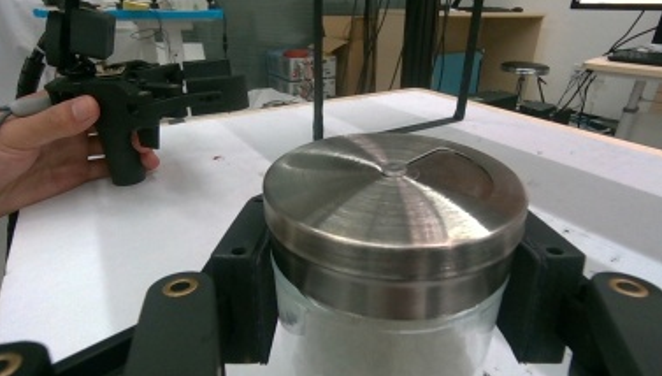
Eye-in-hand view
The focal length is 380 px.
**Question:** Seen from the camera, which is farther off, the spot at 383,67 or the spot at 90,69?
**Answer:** spot at 383,67

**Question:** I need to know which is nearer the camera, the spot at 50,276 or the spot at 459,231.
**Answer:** spot at 459,231

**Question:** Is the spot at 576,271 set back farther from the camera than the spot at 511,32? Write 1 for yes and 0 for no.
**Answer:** 0

